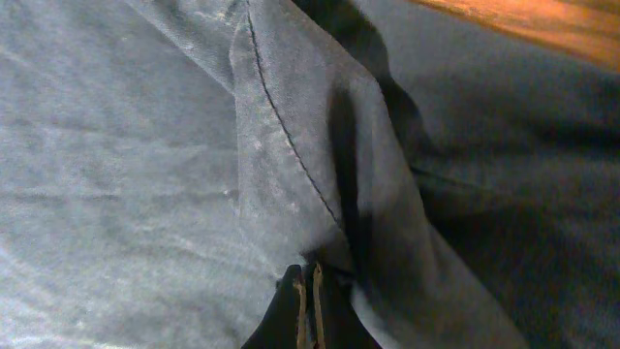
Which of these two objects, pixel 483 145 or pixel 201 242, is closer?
pixel 483 145

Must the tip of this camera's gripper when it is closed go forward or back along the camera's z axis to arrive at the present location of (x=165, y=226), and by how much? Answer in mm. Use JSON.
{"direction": "forward", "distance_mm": 19}

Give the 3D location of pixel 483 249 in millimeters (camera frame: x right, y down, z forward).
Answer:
(55, 24, 96)

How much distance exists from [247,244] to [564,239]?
98 millimetres

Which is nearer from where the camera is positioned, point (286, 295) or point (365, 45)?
point (286, 295)

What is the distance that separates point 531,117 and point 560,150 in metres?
0.012

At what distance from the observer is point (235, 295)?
114 mm

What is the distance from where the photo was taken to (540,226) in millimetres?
91

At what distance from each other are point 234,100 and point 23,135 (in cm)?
8.4

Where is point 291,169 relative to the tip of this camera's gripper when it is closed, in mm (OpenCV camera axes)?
(-5, -36, 7)

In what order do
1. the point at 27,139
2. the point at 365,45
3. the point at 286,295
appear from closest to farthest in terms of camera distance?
the point at 286,295 → the point at 365,45 → the point at 27,139

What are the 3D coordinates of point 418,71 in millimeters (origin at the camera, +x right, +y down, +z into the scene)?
(33, -30, 93)

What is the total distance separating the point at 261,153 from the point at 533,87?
8.1cm

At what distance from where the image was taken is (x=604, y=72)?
0.081 m

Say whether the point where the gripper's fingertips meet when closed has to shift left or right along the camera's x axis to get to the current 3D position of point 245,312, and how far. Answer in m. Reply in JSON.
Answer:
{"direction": "left", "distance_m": 0.022}

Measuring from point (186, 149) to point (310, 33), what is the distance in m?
0.057

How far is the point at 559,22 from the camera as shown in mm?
82

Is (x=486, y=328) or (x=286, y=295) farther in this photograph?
(x=486, y=328)

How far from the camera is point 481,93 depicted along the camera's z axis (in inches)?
3.52

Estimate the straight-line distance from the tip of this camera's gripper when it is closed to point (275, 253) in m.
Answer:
0.019

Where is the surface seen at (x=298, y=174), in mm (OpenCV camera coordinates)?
(-3, 1, 102)

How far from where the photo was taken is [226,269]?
0.113 m

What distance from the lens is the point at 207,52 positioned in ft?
0.339

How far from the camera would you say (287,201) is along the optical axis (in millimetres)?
103

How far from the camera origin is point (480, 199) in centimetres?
9.4

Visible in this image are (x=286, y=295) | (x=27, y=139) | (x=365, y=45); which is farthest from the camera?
(x=27, y=139)

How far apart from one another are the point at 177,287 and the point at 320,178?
2.69 inches
